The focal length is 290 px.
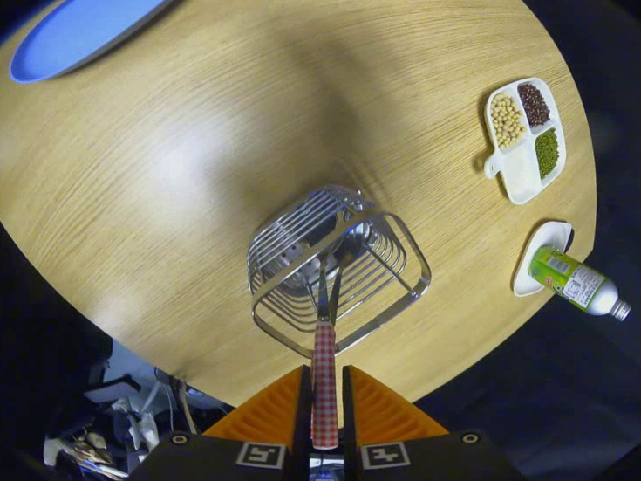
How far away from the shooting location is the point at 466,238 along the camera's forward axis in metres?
0.296

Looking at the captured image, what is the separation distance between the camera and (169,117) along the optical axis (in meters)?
0.186

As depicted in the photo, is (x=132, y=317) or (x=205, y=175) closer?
(x=205, y=175)

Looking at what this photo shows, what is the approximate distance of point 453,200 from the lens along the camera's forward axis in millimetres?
272

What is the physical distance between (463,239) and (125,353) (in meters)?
1.201

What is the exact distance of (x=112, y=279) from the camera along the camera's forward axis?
22.5 cm

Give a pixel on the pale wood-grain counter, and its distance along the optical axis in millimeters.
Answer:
[183,188], 213 millimeters

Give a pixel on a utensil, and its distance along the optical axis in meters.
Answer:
(324, 381), 0.126 meters

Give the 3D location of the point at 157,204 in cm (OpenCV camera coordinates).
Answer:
(-13.8, -3.6, 21.2)

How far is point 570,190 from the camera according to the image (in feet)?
1.007

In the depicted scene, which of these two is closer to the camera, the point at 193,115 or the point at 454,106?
the point at 193,115

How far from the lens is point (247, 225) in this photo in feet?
0.786

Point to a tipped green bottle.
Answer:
[577,283]

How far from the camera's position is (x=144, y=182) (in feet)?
0.662

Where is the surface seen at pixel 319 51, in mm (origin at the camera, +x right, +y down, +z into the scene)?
(-2, -182, 190)

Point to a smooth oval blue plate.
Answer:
(105, 12)

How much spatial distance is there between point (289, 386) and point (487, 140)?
1.014 ft

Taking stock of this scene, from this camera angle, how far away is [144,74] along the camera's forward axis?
16.2 cm

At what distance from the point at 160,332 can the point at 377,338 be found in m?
0.259

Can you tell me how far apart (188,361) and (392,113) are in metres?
0.370

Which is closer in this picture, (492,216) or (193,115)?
(193,115)

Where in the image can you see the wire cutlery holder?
(328,267)
